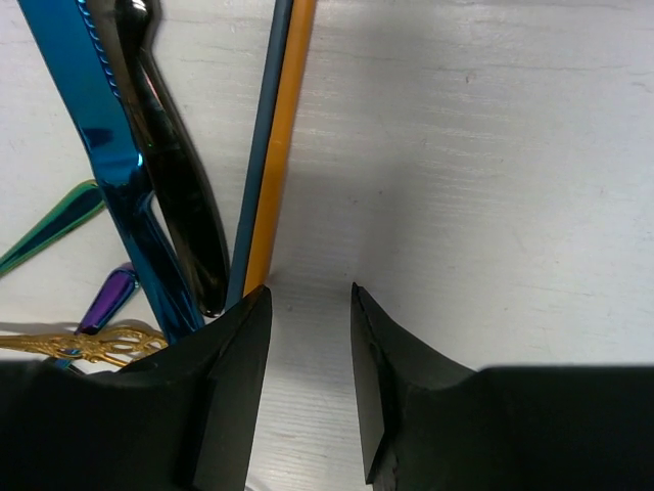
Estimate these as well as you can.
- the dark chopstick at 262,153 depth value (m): 0.127
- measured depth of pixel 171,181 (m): 0.132
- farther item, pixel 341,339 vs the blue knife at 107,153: pixel 341,339
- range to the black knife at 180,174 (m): 0.130
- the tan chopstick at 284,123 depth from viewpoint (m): 0.121
